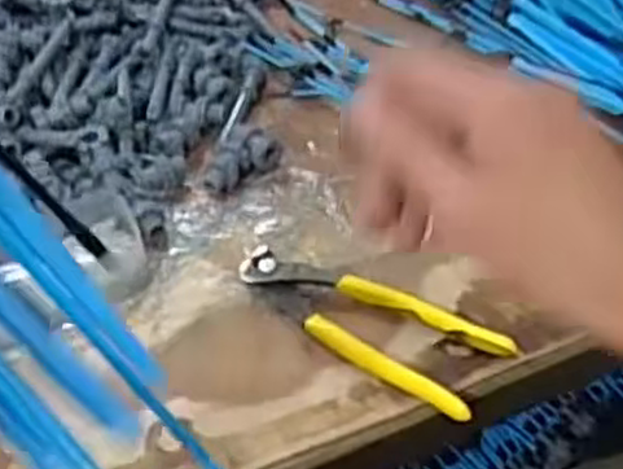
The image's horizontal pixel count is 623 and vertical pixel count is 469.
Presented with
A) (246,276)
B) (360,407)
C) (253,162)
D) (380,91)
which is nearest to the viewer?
(380,91)

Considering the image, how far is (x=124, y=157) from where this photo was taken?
0.655 metres

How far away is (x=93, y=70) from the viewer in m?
0.725

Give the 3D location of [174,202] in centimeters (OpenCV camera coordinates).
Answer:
(-9.3, -2.1, 64.2)

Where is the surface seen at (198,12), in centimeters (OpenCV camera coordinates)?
(-9.1, -17.9, 76.7)

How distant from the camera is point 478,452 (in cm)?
96.5

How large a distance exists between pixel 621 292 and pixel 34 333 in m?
0.189

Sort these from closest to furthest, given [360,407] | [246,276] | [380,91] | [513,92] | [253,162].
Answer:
[513,92], [380,91], [360,407], [246,276], [253,162]

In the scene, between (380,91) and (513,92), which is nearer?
(513,92)

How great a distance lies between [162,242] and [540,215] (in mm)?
357

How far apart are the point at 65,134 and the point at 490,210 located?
1.400 ft

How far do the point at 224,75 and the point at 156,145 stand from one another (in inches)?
3.54

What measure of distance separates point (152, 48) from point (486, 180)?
48.3cm

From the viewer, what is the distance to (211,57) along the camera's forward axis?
2.429ft

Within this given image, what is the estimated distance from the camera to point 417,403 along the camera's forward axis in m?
0.513

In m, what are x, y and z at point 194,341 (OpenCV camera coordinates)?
(-0.070, 0.064, 0.571)

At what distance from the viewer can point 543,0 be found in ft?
2.342

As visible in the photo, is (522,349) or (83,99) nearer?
(522,349)

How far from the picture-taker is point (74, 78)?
28.09 inches

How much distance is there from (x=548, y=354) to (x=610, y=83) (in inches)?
9.68

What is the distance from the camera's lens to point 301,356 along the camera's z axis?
21.60 inches

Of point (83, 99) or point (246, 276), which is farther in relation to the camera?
point (83, 99)

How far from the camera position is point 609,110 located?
66.0 cm
